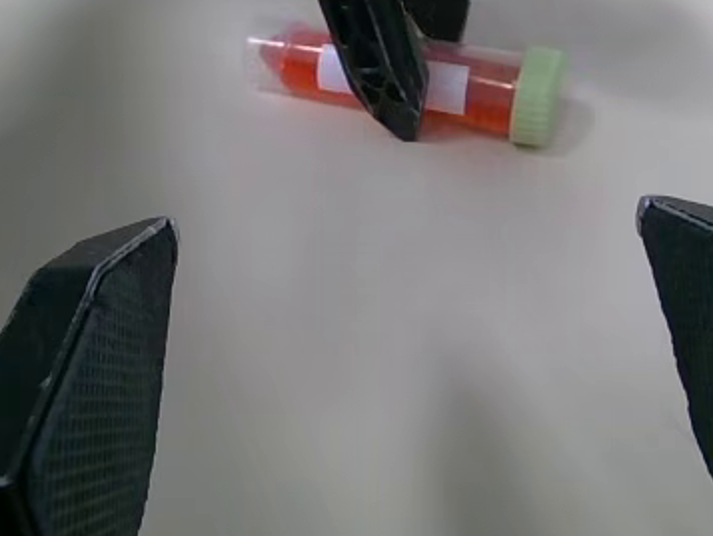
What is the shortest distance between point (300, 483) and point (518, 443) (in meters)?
0.05

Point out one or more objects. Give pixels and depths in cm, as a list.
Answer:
- red tube (490, 91): 26.1 cm

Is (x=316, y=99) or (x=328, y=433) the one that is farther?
(x=316, y=99)

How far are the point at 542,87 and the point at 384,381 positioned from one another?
0.376ft

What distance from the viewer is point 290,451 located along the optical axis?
192 millimetres

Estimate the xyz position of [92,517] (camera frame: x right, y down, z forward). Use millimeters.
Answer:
(-23, 21, 69)

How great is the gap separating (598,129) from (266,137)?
116 mm

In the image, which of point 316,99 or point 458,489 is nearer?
point 458,489

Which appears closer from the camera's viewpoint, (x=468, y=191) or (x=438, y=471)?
(x=438, y=471)

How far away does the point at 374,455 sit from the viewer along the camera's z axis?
0.630ft

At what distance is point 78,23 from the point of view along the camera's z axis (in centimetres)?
32.5

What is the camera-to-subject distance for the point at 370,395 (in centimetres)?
20.3

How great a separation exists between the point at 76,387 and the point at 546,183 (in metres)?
0.21

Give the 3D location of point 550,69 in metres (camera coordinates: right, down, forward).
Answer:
(0.064, -0.067, 0.259)

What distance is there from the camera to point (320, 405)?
20.1 cm

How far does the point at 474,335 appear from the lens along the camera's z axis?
0.706 ft

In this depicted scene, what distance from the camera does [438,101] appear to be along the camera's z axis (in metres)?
0.27

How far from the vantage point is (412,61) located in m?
0.25
